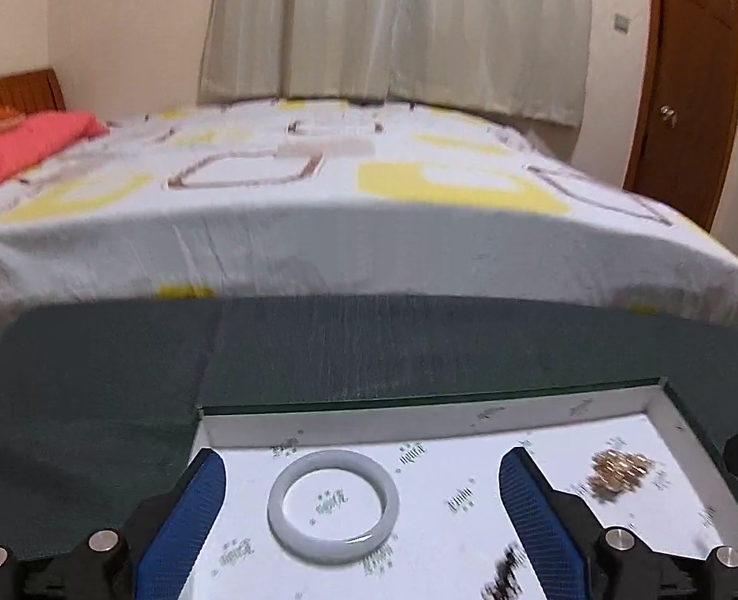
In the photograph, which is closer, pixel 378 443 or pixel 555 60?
pixel 378 443

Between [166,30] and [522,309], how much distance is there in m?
1.913

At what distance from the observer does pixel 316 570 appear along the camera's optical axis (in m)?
0.173

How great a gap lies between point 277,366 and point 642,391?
28.8 centimetres

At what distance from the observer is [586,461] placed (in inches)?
9.26

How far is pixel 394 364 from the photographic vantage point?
33.6 centimetres

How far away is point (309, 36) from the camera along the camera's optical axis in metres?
1.445

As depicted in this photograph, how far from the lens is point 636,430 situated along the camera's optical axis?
25.7 cm

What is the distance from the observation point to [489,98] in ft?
5.186

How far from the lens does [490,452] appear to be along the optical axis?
0.243 meters

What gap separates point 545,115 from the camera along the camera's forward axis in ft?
5.353

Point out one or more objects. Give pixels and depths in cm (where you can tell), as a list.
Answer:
- white bangle (333, 506)
- dark green table (22, 423): 22.8 cm
- bed (294, 206): 43.3 cm
- brown door (689, 64)
- tray (663, 397): 25.6 cm

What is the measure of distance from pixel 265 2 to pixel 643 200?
5.146ft

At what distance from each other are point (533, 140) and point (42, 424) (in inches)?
78.76

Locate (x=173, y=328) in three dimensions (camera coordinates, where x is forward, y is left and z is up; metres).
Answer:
(0.370, 0.187, -0.024)

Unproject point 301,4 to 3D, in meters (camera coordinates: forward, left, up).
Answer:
(1.366, 0.261, 1.200)

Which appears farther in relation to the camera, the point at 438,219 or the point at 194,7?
the point at 194,7
